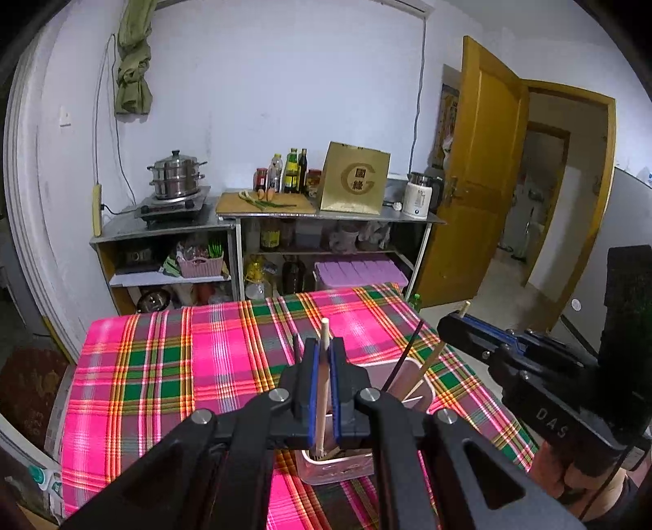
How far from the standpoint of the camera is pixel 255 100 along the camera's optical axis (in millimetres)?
1086

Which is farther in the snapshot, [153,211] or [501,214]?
[501,214]

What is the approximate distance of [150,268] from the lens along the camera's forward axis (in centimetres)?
104.5

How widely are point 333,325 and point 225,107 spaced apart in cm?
129.5

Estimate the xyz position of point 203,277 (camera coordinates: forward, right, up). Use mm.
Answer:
(1080, -553, 15)

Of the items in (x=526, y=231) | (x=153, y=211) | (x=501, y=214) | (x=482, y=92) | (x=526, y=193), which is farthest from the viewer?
(x=526, y=231)

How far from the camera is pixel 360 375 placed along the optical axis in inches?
3.63

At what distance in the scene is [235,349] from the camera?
42.8cm

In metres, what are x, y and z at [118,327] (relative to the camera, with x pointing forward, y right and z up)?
(0.404, -0.442, -0.103)

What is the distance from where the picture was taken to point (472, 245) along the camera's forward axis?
159.6cm

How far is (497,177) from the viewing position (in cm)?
133.6

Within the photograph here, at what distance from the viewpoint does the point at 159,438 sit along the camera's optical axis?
0.821 ft

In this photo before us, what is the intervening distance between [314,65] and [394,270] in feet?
4.461

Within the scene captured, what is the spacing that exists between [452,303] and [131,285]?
87.05 inches

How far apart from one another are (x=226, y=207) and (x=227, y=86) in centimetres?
74.7

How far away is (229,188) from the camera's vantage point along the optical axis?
4.325 feet

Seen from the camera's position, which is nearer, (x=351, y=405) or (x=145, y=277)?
(x=351, y=405)

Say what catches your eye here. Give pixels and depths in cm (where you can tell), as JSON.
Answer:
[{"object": "pale wooden chopstick", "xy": [322, 391]}, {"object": "black chopstick", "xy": [401, 361]}, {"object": "yellow door", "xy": [481, 171], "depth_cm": 126.7}, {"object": "plaid tablecloth", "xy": [183, 359], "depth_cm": 38.5}, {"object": "translucent pink utensil holder", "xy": [338, 469], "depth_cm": 22.3}, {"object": "steamer pot", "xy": [176, 175], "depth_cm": 92.2}]
